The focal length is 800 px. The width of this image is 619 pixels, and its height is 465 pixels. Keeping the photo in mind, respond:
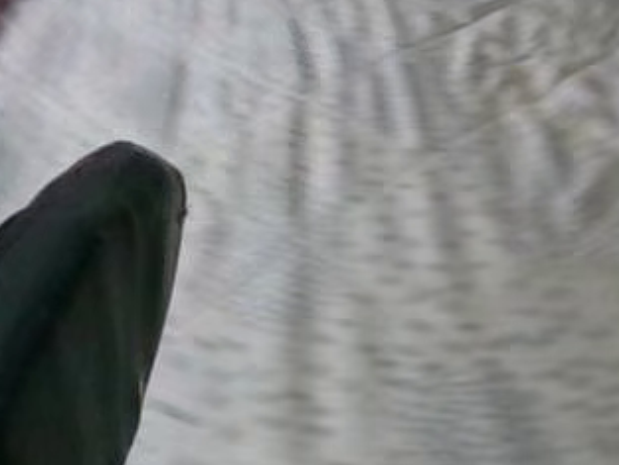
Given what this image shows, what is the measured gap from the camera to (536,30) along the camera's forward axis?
0.610 metres

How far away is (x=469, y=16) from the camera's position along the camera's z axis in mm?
619

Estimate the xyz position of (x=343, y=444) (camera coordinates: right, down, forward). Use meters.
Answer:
(0.012, 0.074, 0.294)

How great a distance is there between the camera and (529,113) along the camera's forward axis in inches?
19.63

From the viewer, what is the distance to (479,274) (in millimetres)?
372

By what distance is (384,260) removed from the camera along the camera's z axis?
1.233 ft

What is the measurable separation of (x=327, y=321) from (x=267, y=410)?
5.2cm

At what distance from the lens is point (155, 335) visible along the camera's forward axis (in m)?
0.098

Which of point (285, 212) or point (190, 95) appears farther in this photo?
point (190, 95)

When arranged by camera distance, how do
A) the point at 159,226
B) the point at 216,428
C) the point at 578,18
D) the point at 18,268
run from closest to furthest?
the point at 18,268
the point at 159,226
the point at 216,428
the point at 578,18

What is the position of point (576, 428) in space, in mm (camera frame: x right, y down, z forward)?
(101, 74, 304)

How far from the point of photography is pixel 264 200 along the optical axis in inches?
16.02

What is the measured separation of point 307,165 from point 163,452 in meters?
0.190

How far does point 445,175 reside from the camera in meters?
0.435

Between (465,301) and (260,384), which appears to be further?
(465,301)

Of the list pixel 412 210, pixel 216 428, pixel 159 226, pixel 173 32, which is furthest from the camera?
pixel 173 32

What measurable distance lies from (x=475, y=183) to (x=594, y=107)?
13.8cm

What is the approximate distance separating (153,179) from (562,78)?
50.3 centimetres

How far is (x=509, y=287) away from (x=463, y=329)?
38mm

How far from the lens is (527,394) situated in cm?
31.6

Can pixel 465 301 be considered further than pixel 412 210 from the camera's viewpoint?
No

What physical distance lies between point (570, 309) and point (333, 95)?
21.2 cm

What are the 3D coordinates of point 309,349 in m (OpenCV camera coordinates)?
(0.000, 0.046, 0.330)
